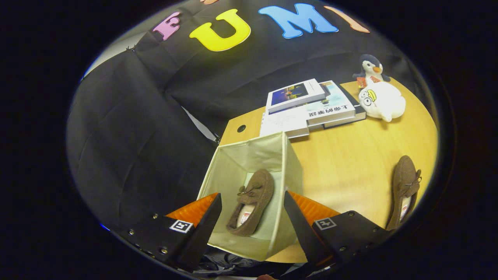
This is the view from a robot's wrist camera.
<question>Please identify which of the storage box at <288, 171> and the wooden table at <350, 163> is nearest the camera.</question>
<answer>the storage box</answer>
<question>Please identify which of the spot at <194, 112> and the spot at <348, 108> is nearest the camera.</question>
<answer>the spot at <348, 108></answer>
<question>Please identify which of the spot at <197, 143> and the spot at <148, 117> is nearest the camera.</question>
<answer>the spot at <148, 117></answer>
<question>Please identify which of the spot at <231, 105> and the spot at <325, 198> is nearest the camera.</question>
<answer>the spot at <325, 198></answer>
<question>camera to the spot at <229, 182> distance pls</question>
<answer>35.4 cm</answer>
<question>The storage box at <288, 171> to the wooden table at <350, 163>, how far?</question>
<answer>21.9 cm</answer>
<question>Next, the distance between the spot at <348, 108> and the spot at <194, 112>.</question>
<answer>103.7 cm</answer>
